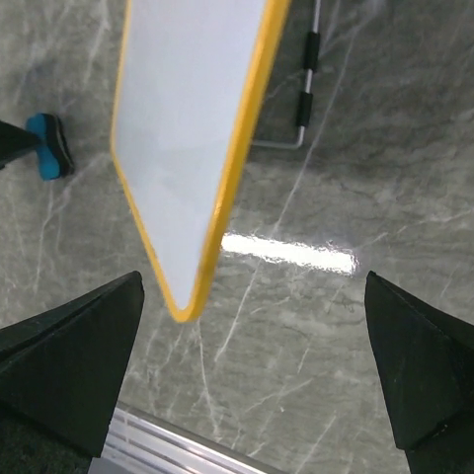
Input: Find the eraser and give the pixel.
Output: (48, 159)
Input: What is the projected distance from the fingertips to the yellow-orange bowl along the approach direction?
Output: not found
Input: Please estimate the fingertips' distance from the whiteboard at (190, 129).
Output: 80 mm
